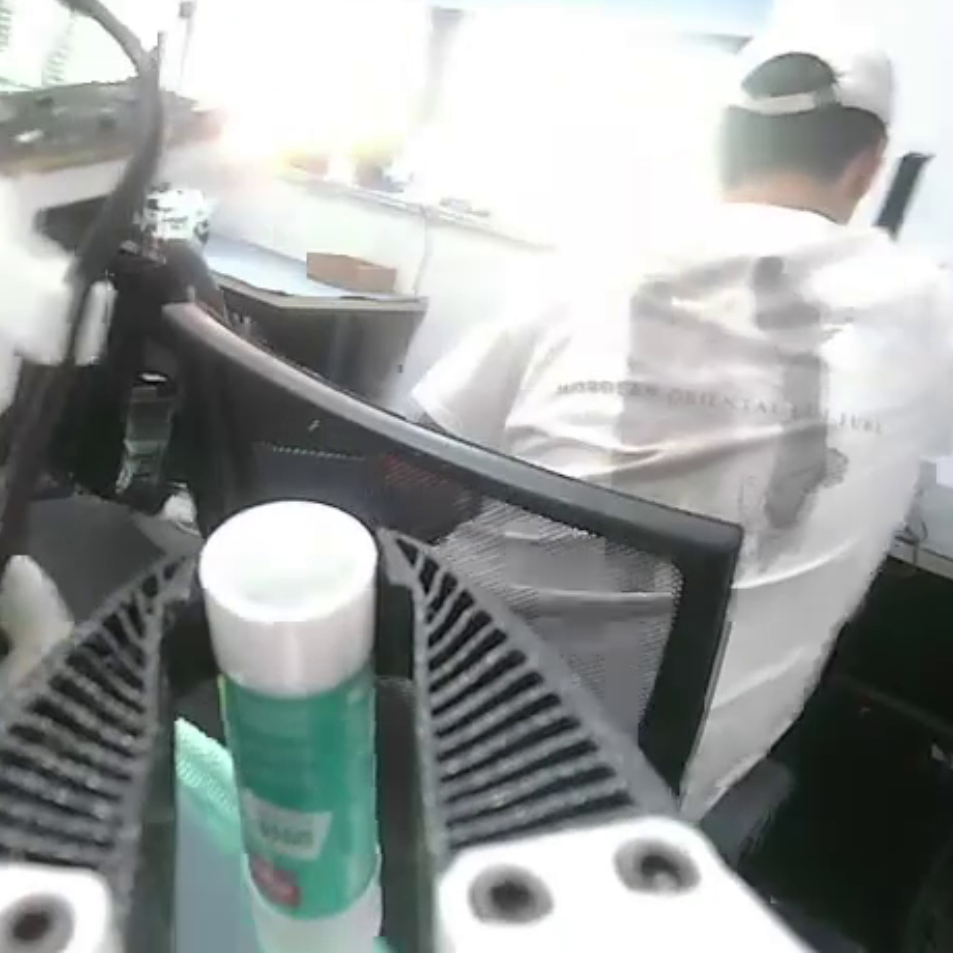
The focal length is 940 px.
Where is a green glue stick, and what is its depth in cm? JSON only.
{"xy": [286, 570], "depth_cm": 12.0}
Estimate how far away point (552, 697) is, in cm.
9.9
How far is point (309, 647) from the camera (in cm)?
11.6
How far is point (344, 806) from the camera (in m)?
0.134
